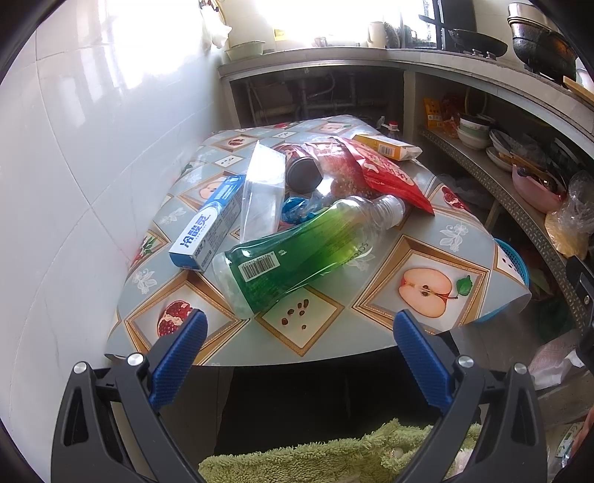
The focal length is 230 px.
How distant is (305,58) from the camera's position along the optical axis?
2.922 ft

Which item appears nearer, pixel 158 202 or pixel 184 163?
pixel 158 202

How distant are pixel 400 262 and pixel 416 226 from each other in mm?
74

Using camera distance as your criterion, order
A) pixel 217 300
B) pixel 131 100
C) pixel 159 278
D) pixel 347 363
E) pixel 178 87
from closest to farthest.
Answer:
pixel 347 363
pixel 217 300
pixel 159 278
pixel 131 100
pixel 178 87

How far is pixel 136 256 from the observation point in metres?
0.330

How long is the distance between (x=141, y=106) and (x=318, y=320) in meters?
0.585

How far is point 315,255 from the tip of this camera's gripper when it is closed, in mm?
90

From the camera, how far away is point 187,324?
9.3cm

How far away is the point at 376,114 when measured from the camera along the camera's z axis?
4.496 feet

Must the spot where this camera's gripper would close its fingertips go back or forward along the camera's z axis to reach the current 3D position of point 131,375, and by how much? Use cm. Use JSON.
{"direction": "back", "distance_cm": 7.7}

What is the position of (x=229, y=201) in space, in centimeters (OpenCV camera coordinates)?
(-10.5, -7.6, 34.0)

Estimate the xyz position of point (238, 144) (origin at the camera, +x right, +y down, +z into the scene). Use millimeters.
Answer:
(-176, -319, 622)

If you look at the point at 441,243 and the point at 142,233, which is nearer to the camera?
the point at 441,243

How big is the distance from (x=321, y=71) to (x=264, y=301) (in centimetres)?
139.7

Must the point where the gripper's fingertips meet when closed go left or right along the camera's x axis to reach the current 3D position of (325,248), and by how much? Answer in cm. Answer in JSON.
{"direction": "right", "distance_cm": 2.7}

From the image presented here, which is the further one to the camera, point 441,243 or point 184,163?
point 184,163

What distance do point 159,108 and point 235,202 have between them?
0.417 meters

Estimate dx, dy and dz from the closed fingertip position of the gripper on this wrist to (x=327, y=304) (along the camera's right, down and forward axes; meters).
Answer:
(0.033, 0.021, 0.103)

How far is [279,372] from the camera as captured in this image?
207 mm

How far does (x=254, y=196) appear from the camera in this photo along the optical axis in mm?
268

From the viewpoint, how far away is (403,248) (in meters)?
0.270

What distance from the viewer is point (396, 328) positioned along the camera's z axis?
105mm

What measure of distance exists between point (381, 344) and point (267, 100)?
69.74 inches

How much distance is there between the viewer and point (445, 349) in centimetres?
7.2

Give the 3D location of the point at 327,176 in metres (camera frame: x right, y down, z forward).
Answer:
(0.042, -0.101, 0.301)

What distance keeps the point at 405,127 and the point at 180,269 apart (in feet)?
4.253

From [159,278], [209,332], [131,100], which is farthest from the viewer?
[131,100]
